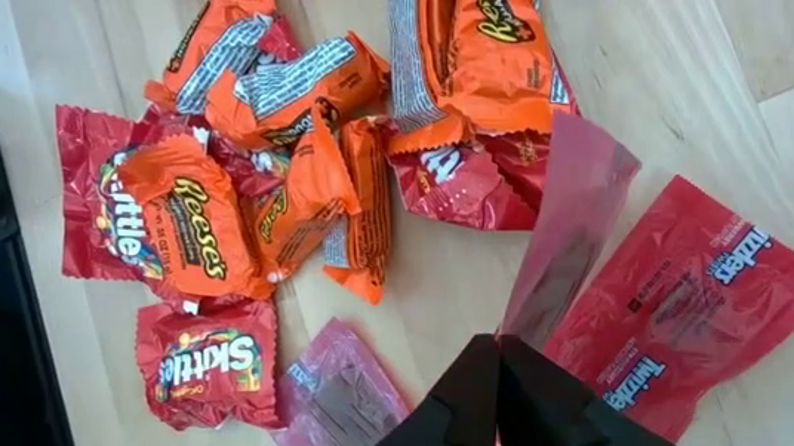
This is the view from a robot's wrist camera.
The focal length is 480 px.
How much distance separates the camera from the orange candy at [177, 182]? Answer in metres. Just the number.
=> 0.203
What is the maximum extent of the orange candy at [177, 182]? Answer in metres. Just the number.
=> 0.067
